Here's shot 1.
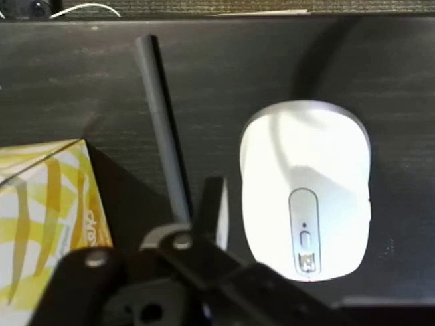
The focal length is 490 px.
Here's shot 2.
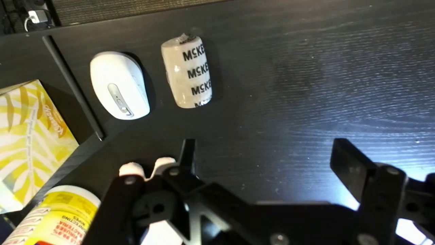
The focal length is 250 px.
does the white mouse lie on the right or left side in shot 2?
Left
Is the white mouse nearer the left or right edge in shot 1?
Right
